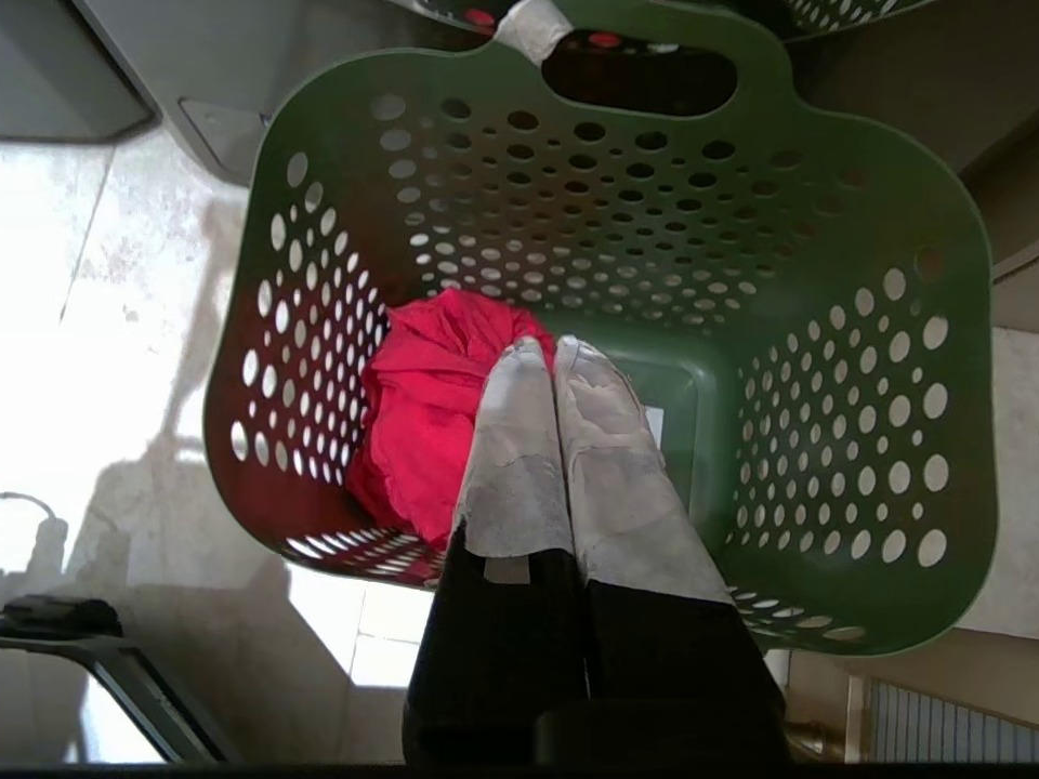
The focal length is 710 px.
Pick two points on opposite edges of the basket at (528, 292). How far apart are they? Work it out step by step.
Actual size ≈ 38.5 cm
Opposite edges: (242, 243), (992, 372)
Apparent size = √((992 − 242)² + (372 − 243)²) = 761 px
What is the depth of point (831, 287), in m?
0.476
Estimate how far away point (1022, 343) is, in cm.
66.8
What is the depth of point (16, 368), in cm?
64.7
